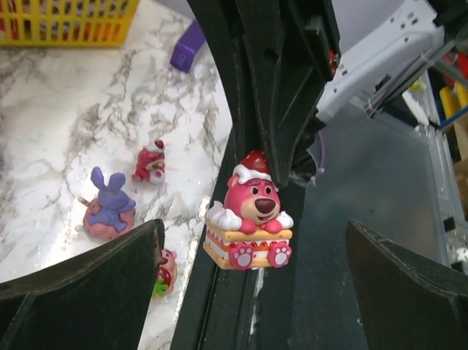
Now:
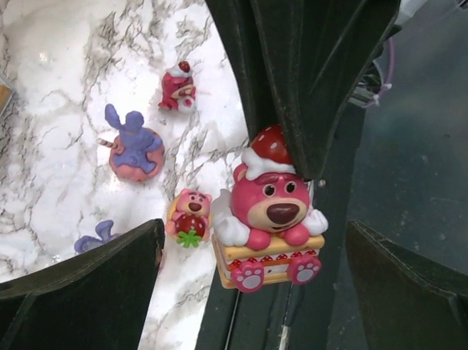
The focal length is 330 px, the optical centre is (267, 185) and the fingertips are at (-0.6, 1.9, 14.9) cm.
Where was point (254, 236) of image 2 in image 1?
[245, 223]
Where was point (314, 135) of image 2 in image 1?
[282, 154]
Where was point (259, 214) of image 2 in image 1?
[249, 205]
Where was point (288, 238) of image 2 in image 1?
[268, 228]
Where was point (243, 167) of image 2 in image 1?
[235, 177]
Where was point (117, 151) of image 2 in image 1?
[93, 211]
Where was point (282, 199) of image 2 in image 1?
[263, 197]
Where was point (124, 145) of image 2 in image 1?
[101, 205]
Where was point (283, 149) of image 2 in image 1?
[263, 163]
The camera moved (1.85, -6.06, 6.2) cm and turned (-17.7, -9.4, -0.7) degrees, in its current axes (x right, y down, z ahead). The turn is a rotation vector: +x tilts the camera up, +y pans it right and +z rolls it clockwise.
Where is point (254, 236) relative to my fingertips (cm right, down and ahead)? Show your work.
In image 1: (245, 223)
Lens distortion: small
With the camera's turn undone = (245, 223) rotated by (17.7, 9.4, 0.7) degrees = (300, 120)
Parallax in y = 120 − 236 = -116 px
Pixels from centre = 120 − 185 = -65 px
Depth = (focal length × move down − pixels from centre × move ahead) / parallax = (330 × (-6.06) − (-65) × 6.2) / (-116) = (-1999.8 − (-403)) / (-116) = -1596.8 / (-116) = 13.8 cm
Right of the camera = (x − centre x) × depth / focal length = (254 − 267) × 13.8 / 330 = -0.5 cm
Down from the camera = (y − centre y) × depth / focal length = (236 − 185) × 13.8 / 330 = 2.1 cm
From the fingertips = (right, down, depth) − fingertips = (-0.5, 2.1, 13.8) − (-0.6, 1.9, 14.9) = (0.1, 0.2, -1.1) cm
Between the fingers? yes
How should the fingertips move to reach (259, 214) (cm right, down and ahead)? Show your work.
In image 1: (249, 205)
Lens distortion: small
With the camera's turn undone = (249, 205) rotated by (17.7, 9.4, 0.7) degrees = (304, 101)
Parallax in y = 101 − 214 = -113 px
Pixels from centre = 101 − 185 = -84 px
Depth = (focal length × move down − pixels from centre × move ahead) / parallax = (330 × (-6.06) − (-84) × 6.2) / (-113) = (-1999.8 − (-520.8)) / (-113) = -1479 / (-113) = 13.1 cm
Right of the camera = (x − centre x) × depth / focal length = (259 − 267) × 13.1 / 330 = -0.3 cm
Down from the camera = (y − centre y) × depth / focal length = (214 − 185) × 13.1 / 330 = 1.2 cm
From the fingertips = (right, down, depth) − fingertips = (-0.3, 1.2, 13.1) − (-0.6, 1.9, 14.9) = (0.3, -0.7, -1.8) cm
Between the fingers? no
